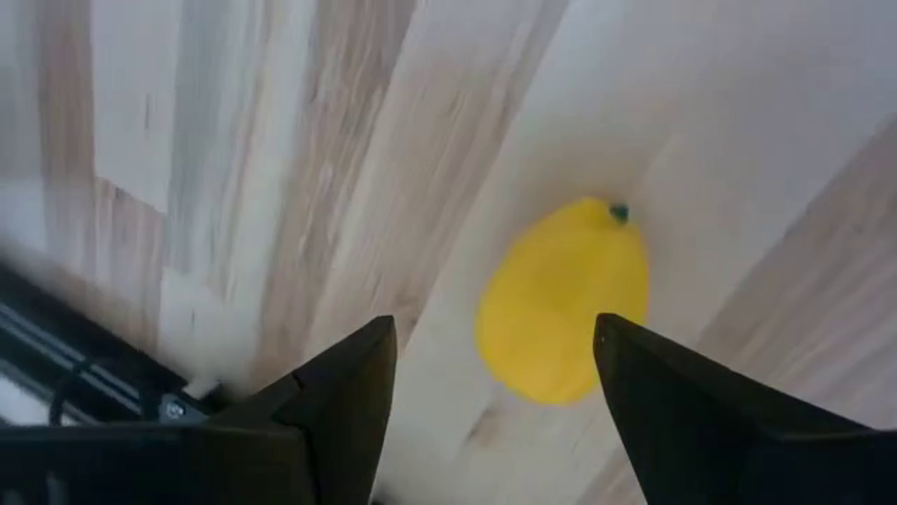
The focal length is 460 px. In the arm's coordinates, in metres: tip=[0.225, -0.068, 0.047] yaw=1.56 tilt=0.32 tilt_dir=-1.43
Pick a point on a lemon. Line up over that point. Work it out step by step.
Lemon: at (562, 299)
Where the gripper would land: (529, 258)
Error right in the image: about 0.012 m
Error up in the image: about -0.011 m
Image right, in the arm's axes = (cos(yaw), sin(yaw)) = (cos(1.56), sin(1.56)) = (0.011, 1.000)
Image up, in the arm's axes = (-sin(yaw), cos(yaw)) = (-1.000, 0.011)
Move = error right * image right + error up * image up = 0.012 * (0.011, 1.000) + (-0.011) * (-1.000, 0.011) = (0.011, 0.012) m
New position = tip + move = (0.225, -0.068) + (0.011, 0.012) = (0.236, -0.056) m
Length of the move = sqrt(0.011^2 + 0.012^2) = 0.016 m
Already lined up (within 0.02 m)? 0.016 < 0.02, so yes
